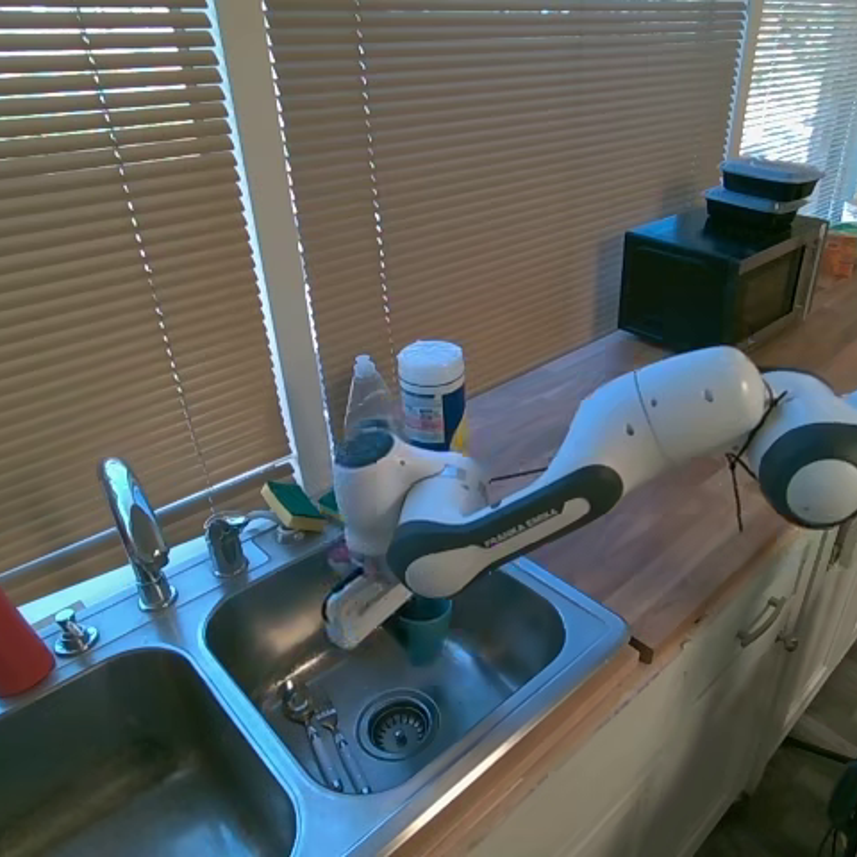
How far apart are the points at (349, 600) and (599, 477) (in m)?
0.35
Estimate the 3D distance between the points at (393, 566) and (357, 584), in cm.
14.0
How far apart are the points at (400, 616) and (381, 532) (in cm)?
19.1
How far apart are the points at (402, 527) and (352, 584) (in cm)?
16.3
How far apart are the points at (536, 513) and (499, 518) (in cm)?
3.8
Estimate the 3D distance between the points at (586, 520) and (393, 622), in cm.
37.0
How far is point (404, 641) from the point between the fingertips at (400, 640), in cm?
1.4
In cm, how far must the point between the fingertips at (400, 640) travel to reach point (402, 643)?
1.5
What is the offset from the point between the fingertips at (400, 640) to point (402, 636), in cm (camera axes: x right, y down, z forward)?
0.5, -1.1, -2.1
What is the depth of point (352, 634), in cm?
88.8
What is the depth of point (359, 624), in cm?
89.2
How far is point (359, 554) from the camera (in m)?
0.86
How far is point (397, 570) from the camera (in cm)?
75.1
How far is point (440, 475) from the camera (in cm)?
80.6
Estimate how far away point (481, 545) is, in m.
0.73
